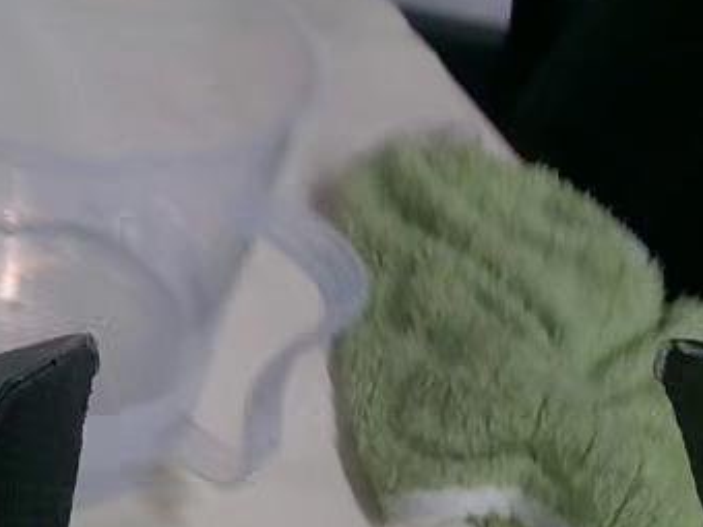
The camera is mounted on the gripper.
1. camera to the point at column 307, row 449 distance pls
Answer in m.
That's 0.224 m.
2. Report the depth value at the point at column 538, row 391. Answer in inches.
Close to 9.0 in.
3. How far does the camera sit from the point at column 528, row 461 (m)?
I'd estimate 0.220 m.
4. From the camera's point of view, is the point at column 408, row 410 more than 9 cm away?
Yes.
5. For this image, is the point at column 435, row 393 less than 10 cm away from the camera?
No.
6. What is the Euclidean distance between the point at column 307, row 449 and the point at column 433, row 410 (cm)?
Straight line: 3.6 cm.
